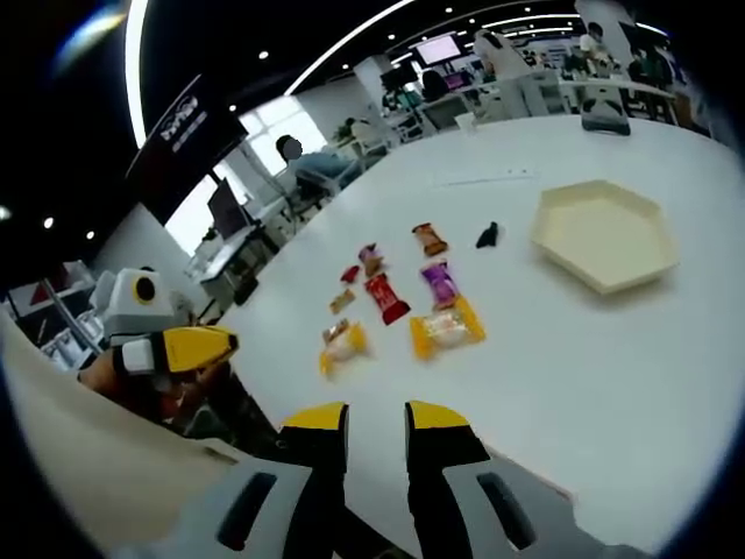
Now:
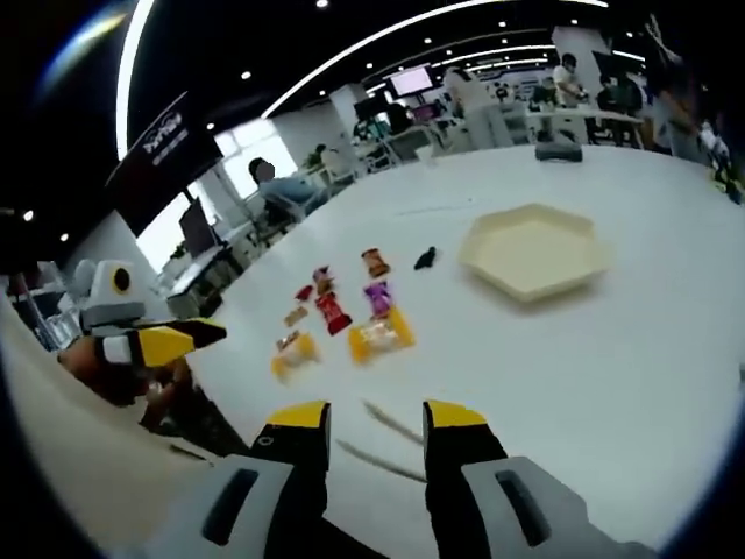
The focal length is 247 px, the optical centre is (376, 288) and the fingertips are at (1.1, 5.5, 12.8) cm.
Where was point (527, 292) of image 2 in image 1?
[611, 284]
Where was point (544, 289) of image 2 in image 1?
[629, 281]
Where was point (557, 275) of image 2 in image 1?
[632, 263]
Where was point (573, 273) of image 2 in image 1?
[652, 263]
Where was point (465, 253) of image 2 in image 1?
[535, 232]
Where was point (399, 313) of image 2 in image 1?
[467, 302]
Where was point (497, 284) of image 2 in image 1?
[573, 271]
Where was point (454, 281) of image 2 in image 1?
[522, 264]
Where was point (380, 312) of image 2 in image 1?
[444, 300]
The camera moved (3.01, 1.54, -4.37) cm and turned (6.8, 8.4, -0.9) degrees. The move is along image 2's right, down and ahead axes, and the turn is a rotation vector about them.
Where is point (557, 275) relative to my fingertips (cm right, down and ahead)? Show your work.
Match in image 1: (632, 263)
Lens distortion: too large to triangulate
Estimated depth ≈ 24.7 cm
Right of the camera ≈ 22.3 cm
Down from the camera ≈ -1.6 cm
From the fingertips = (right, down, depth) − fingertips = (22.3, -1.6, 24.7) − (1.1, 5.5, 12.8) = (21.2, -7.1, 11.9) cm
Between the fingers? no
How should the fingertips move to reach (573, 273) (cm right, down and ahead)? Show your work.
Match in image 1: (652, 263)
Lens distortion: too large to triangulate
Estimated depth ≈ 23.5 cm
Right of the camera ≈ 24.4 cm
Down from the camera ≈ -1.9 cm
From the fingertips = (right, down, depth) − fingertips = (24.4, -1.9, 23.5) − (1.1, 5.5, 12.8) = (23.3, -7.4, 10.7) cm
Between the fingers? no
